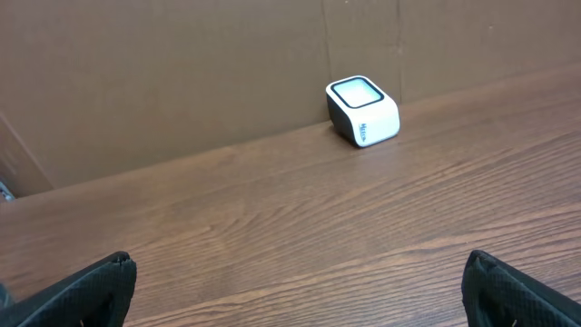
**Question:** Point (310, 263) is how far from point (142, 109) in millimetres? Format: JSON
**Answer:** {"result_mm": 474}

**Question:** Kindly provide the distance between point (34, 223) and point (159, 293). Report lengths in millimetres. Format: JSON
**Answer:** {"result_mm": 357}

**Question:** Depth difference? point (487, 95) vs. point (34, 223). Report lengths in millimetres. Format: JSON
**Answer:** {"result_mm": 80}

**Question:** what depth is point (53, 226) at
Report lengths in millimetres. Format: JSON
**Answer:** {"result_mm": 487}

